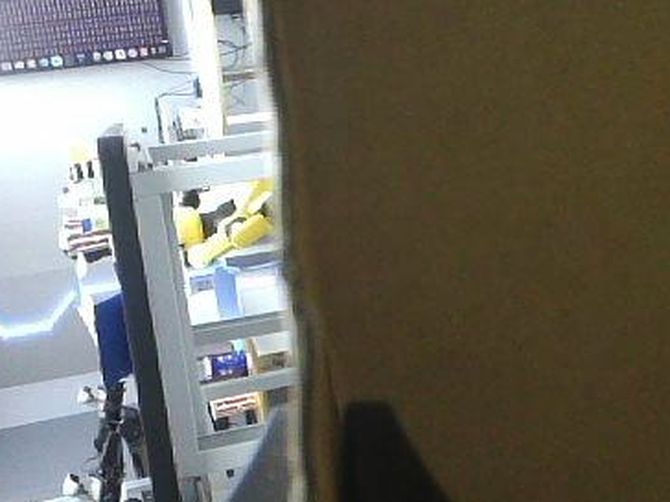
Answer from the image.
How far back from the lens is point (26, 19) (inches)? 168.3 in.
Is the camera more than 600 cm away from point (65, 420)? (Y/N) N.
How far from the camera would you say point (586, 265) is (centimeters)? 17.0 cm.
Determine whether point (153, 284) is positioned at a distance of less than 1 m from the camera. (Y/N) N.
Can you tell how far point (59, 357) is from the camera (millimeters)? 4698 mm.
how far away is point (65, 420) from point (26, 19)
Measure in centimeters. 200.8 cm.
